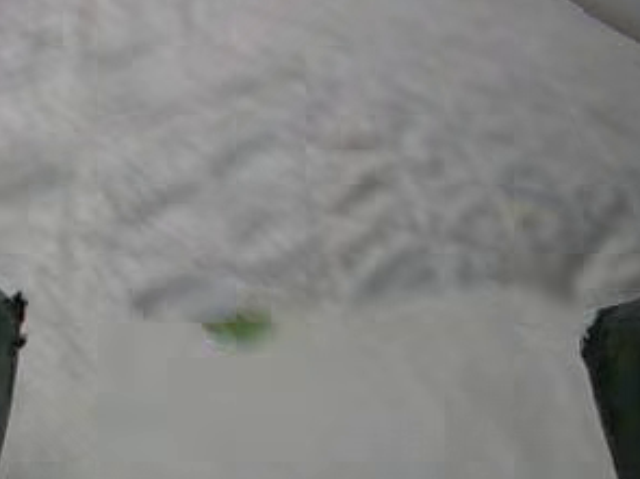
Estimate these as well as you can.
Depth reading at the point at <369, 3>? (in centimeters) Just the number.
102.7
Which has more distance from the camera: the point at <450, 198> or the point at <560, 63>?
point at <560, 63>
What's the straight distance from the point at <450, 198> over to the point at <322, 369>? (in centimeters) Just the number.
45.2
